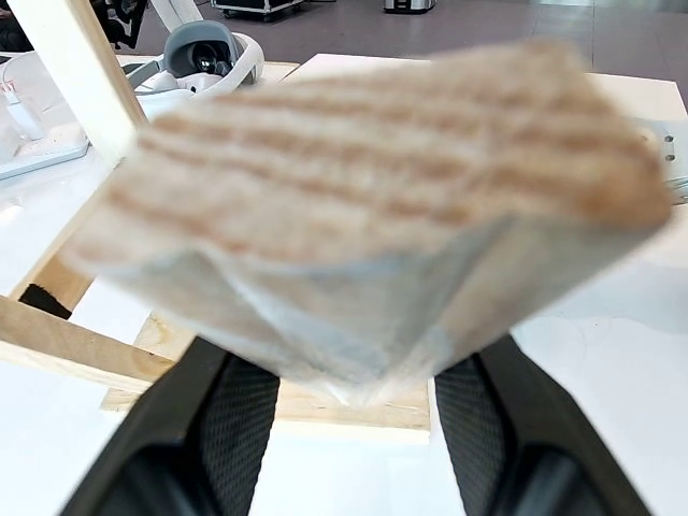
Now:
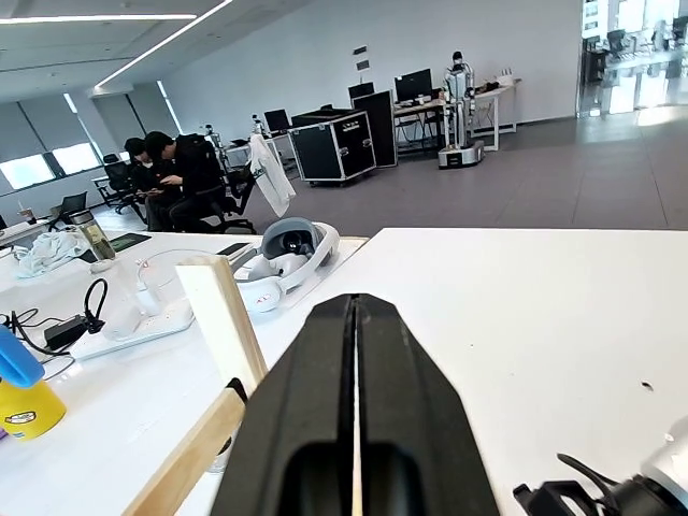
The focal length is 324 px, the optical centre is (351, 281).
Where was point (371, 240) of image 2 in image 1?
[303, 65]
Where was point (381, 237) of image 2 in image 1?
[315, 62]
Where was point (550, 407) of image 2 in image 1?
hidden
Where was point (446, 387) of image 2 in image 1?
on the gripper
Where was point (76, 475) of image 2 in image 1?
out of view
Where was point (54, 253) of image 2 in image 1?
out of view
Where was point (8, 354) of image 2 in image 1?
out of view
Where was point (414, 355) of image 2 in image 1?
on the gripper
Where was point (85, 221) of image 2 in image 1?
out of view
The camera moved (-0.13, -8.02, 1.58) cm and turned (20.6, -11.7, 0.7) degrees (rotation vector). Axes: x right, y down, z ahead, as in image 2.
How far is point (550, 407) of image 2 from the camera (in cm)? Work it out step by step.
In image 1: hidden, so can't triangulate
Estimated depth ≈ 33.0 cm
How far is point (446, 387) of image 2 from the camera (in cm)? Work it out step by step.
In image 1: it moves with the camera, so can't triangulate
Estimated depth ≈ 6.2 cm
